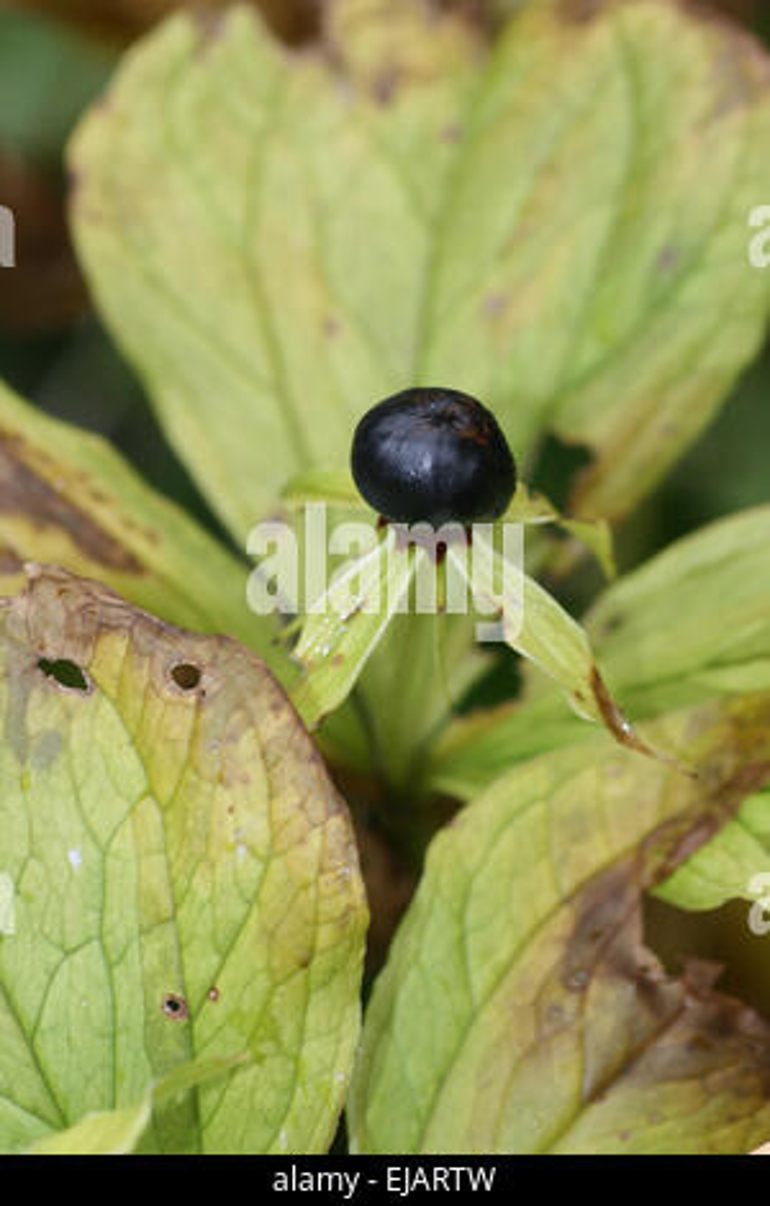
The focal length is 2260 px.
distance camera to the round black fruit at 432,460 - 6 in
